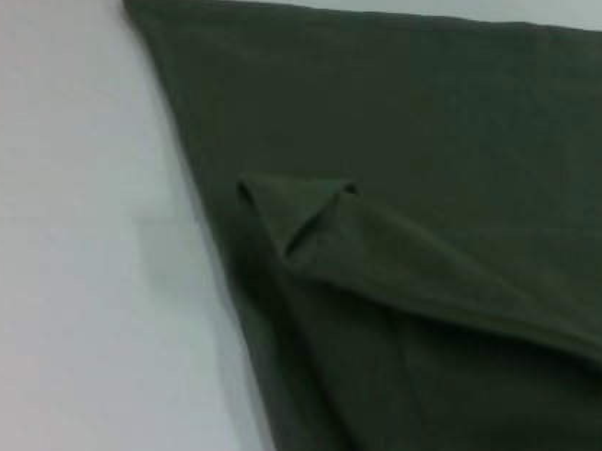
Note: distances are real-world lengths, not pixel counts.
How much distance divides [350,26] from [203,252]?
0.708 feet

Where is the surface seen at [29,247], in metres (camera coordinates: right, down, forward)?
(-0.086, 0.007, 0.282)

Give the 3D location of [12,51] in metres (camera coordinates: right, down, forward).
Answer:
(-0.122, -0.074, 0.378)

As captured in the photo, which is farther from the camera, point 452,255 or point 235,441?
point 452,255

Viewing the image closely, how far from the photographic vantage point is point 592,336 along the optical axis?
293mm

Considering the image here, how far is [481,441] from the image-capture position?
247 mm

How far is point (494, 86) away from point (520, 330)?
0.199m

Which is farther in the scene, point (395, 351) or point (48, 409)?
point (395, 351)

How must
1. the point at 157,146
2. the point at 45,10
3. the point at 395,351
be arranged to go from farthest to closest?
1. the point at 45,10
2. the point at 157,146
3. the point at 395,351

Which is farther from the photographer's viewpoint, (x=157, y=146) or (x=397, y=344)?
(x=157, y=146)

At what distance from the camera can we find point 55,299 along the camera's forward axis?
266 millimetres

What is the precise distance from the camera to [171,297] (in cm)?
27.8

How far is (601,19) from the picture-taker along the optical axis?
56.4 centimetres

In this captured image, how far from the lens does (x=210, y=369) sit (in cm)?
25.7

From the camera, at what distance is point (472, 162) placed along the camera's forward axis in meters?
0.384

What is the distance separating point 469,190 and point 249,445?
16.9 centimetres

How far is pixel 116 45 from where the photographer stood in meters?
0.403

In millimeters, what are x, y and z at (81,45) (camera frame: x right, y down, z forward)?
(-97, -80, 394)

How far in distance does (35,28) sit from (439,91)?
0.190 m

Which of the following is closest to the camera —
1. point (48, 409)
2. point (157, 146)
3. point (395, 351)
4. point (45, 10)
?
point (48, 409)

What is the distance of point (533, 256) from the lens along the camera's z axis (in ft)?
1.098

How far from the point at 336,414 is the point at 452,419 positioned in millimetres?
34

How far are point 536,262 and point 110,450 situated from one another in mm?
179
